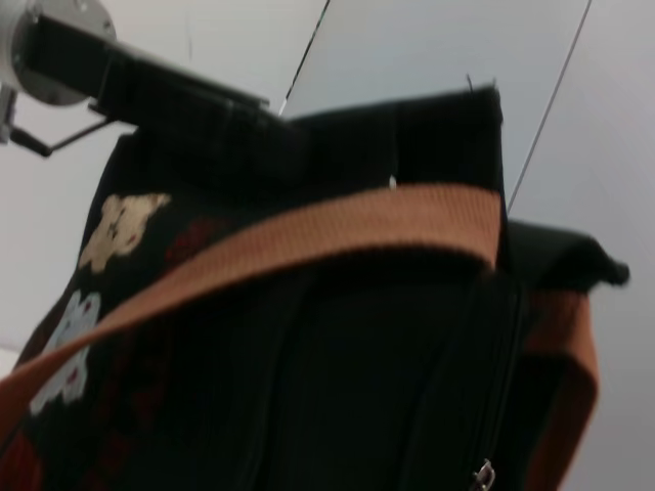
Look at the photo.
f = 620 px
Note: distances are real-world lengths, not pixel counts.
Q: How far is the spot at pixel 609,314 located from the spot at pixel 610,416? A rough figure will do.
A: 8 cm
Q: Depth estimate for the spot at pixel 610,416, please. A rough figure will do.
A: 51 cm
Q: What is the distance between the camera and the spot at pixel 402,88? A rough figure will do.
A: 76 cm
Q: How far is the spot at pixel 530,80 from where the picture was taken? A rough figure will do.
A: 65 cm
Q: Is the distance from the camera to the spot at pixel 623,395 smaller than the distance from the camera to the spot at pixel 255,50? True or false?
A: true
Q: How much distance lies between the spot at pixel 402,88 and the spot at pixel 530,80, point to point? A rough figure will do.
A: 16 cm
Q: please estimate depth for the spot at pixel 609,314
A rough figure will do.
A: 53 cm
